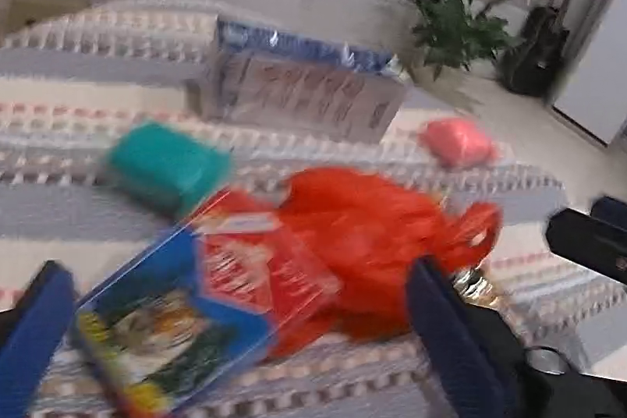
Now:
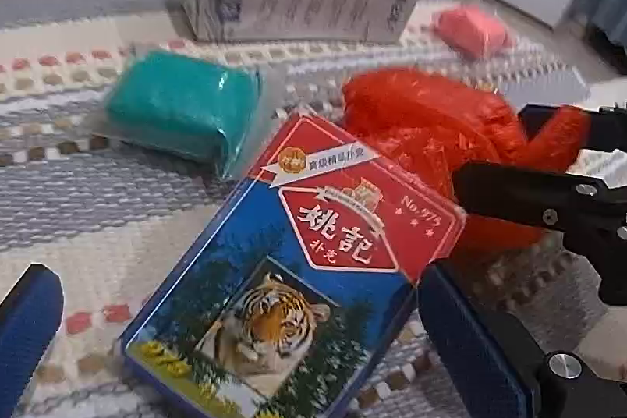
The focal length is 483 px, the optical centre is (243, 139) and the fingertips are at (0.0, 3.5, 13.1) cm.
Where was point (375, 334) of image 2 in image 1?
[237, 352]
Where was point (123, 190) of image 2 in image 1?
[107, 218]
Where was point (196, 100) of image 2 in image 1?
[171, 164]
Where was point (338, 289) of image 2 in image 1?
[220, 313]
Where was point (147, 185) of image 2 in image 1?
[124, 218]
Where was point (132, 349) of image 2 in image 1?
[78, 318]
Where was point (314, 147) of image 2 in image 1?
[233, 213]
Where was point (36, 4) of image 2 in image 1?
[83, 64]
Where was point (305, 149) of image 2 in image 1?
[226, 212]
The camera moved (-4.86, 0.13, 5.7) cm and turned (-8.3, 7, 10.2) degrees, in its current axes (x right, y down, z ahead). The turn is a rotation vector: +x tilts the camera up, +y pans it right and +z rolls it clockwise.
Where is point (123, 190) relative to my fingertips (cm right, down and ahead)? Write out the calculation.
Match in image 1: (107, 218)
Lens distortion: small
Corrected for the turn = (107, 218) rotated by (8.3, -7, -10.2) degrees = (54, 178)
Shift in x = 54 - 123 = -69 px
Pixels from centre = 54 - 243 = -189 px
Depth = (focal length * move right - pixels from centre * move ahead) / shift = (483 * (-4.86) - (-189) * 5.7) / (-69) = (-2347.38 - (-1077.3)) / (-69) = -1270.08 / (-69) = 18.4 cm
Right of the camera = (x - centre x) * depth / focal length = (123 - 243) * 18.4 / 483 = -4.6 cm
Down from the camera = (y - centre y) * depth / focal length = (190 - 139) * 18.4 / 483 = 1.9 cm
Offset = (right, down, depth) - fingertips = (-4.6, 1.9, 18.4) - (0.0, 3.5, 13.1) = (-4.6, -1.6, 5.3) cm
Would the fingertips close on that exact spot? no
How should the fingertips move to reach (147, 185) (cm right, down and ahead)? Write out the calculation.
Match in image 1: (124, 218)
Lens distortion: small
Corrected for the turn = (124, 218) rotated by (8.3, -7, -10.2) degrees = (72, 175)
Shift in x = 72 - 147 = -75 px
Pixels from centre = 72 - 243 = -171 px
Depth = (focal length * move right - pixels from centre * move ahead) / shift = (483 * (-4.86) - (-171) * 5.7) / (-75) = (-2347.38 - (-974.7)) / (-75) = -1372.68 / (-75) = 18.3 cm
Right of the camera = (x - centre x) * depth / focal length = (147 - 243) * 18.3 / 483 = -3.6 cm
Down from the camera = (y - centre y) * depth / focal length = (185 - 139) * 18.3 / 483 = 1.7 cm
Offset = (right, down, depth) - fingertips = (-3.6, 1.7, 18.3) - (0.0, 3.5, 13.1) = (-3.6, -1.8, 5.2) cm
Would the fingertips close on that exact spot? no
